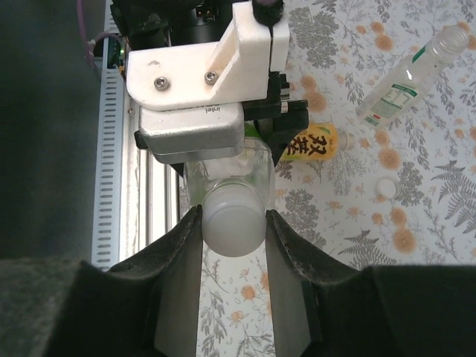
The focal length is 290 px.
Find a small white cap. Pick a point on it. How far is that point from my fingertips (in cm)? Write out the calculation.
Where the fingertips would meet: pixel (236, 215), depth ≈ 14.9 cm
Small white cap: pixel (387, 187), depth ≈ 51.3 cm
Forward = object depth − fingertip depth = 51.3 − 14.9 = 36.4 cm
Right of the fingertips ≈ 26.3 cm
Down from the fingertips ≈ -0.1 cm
Straight-line distance = √(forward² + right² + down²) = √(36.4² + 26.3² + (-0.1)²) = 44.9 cm
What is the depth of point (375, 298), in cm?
3.8
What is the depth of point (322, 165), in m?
0.516
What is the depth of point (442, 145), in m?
0.552
